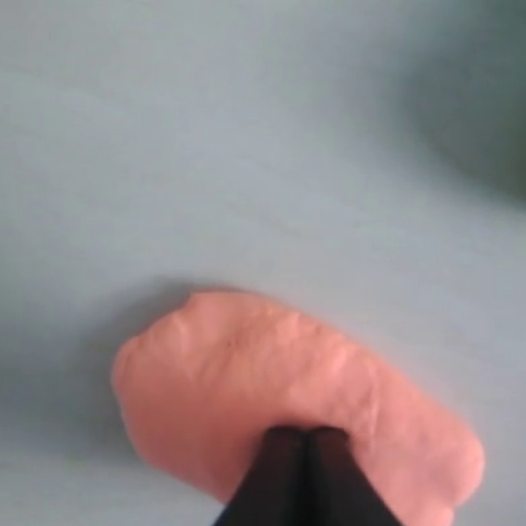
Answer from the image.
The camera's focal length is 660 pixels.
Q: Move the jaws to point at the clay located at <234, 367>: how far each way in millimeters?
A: Left by 13 millimeters, up by 21 millimeters.
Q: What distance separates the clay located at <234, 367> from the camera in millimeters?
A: 117 millimeters.
